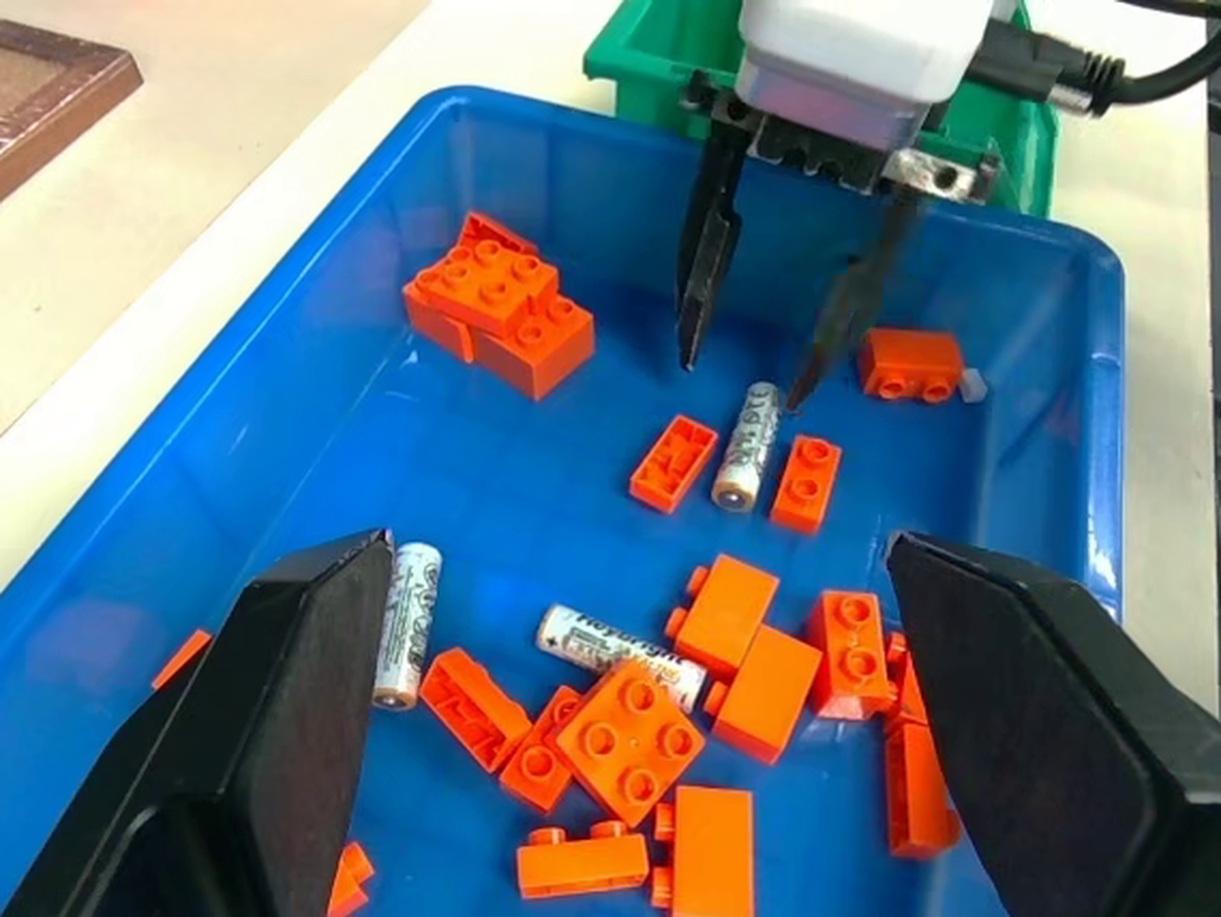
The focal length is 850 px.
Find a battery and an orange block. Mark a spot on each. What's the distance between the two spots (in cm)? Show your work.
Battery: pixel (577, 637), depth: about 22.9 cm
Orange block: pixel (461, 695), depth: about 22.4 cm
Difference across the image: about 3.4 cm
Depth difference = 22.9 - 22.4 = 0.5 cm
Straight-line distance = sqrt(difference across the image^2 + depth difference^2) = sqrt(3.4^2 + 0.5^2) = 3.4 cm
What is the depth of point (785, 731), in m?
0.21
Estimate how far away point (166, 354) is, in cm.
30.1
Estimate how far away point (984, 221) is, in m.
0.26
